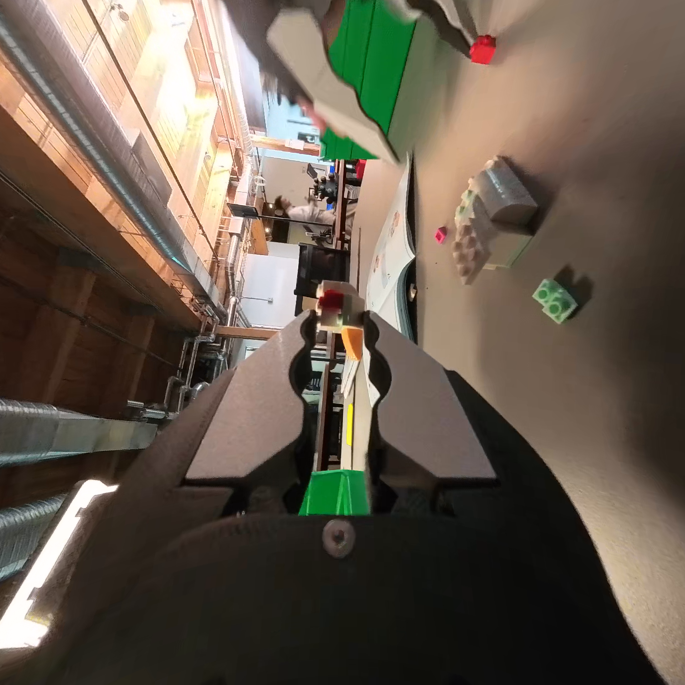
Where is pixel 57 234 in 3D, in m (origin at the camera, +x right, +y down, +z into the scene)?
(-2.648, -1.005, 2.668)

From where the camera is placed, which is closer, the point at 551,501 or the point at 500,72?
the point at 551,501

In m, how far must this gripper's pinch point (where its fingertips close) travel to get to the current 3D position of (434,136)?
0.197

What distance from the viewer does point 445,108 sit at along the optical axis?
8.69 inches

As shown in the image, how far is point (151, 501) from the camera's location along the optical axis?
59 millimetres

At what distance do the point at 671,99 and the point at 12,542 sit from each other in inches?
131.98

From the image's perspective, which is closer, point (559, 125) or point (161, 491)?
point (161, 491)

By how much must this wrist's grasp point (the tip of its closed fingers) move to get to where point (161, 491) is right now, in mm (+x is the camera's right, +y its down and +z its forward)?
(-39, 47, -91)

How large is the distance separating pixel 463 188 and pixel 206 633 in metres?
0.218

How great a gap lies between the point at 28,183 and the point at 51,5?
1590mm

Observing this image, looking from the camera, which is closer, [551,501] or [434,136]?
[551,501]

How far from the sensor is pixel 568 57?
0.353 ft

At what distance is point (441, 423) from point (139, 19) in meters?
6.173

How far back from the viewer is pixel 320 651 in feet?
0.127

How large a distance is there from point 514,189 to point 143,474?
16.1 cm

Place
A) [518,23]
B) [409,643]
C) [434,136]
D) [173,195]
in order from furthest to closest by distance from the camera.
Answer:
[173,195] → [434,136] → [518,23] → [409,643]

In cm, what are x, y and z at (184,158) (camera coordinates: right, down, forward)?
(-268.1, -312.4, 489.1)

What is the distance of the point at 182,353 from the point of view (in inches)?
196.15

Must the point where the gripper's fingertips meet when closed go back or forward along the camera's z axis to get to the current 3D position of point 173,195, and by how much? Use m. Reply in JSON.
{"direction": "forward", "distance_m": 4.290}

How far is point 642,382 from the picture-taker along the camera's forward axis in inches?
2.93

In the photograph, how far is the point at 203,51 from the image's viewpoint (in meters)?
4.964

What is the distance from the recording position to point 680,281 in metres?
0.068

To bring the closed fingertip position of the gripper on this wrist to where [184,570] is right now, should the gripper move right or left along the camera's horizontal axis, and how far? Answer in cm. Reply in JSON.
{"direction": "left", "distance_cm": 2.6}

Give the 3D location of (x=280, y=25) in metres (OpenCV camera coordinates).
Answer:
(-0.035, -0.179, 0.162)

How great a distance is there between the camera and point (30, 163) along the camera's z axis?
202.6 centimetres

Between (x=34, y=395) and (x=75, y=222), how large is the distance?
1.568 metres

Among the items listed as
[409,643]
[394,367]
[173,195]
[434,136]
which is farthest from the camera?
[173,195]
